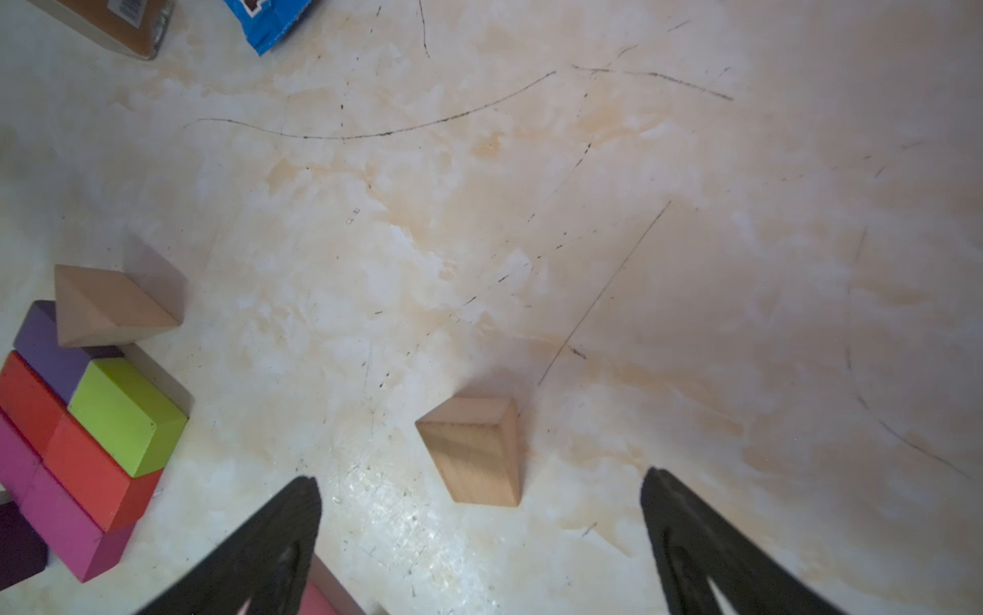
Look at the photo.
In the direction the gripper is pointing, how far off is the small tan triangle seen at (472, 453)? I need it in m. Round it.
Around 0.03 m forward.
